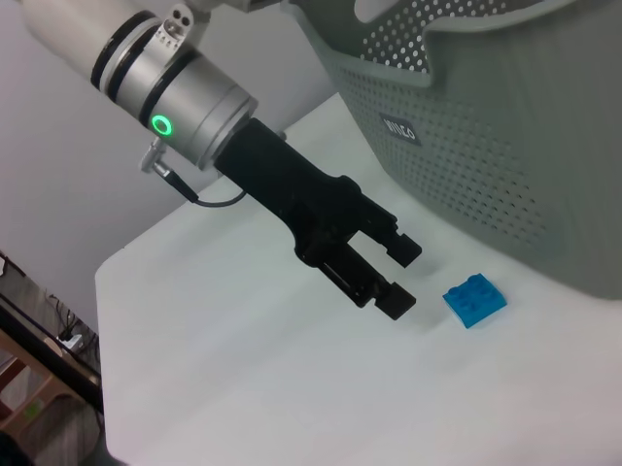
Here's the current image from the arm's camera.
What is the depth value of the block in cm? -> 39.5 cm
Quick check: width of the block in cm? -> 3.1 cm
